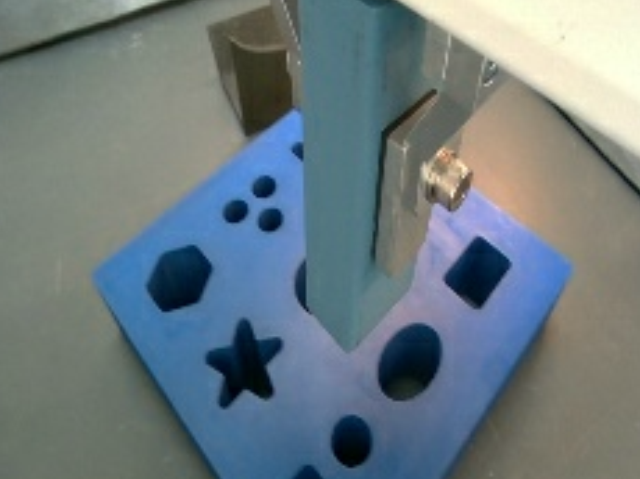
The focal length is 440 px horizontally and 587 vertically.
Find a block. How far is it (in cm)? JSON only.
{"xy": [332, 458], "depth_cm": 23.1}
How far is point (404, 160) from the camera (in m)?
0.119
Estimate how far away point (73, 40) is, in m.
0.513
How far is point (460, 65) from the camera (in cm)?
9.9
